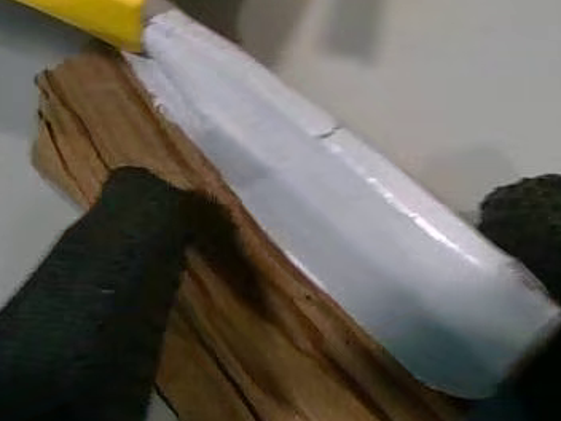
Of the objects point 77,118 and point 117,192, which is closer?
point 117,192

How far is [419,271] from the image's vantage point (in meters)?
0.078

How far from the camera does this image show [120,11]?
0.094m

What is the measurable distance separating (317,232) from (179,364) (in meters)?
0.028

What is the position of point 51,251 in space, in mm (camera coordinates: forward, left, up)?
(74, 26, -5)

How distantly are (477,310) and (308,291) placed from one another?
0.100 ft

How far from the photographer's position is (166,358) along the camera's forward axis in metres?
0.094

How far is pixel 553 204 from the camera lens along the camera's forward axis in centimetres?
8.7

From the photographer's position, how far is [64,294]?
0.067m

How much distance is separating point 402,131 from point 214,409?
0.051 m

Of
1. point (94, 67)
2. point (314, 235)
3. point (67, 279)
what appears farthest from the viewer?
point (94, 67)

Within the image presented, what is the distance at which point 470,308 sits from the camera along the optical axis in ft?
0.245

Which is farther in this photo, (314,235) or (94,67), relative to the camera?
(94,67)

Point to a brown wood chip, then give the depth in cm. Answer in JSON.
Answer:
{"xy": [244, 377], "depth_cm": 9.2}

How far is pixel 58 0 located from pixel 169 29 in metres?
0.018

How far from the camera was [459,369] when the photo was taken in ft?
0.258

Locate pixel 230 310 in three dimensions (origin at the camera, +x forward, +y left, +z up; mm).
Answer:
(97, 7, -15)

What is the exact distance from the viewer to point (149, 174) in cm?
8.9
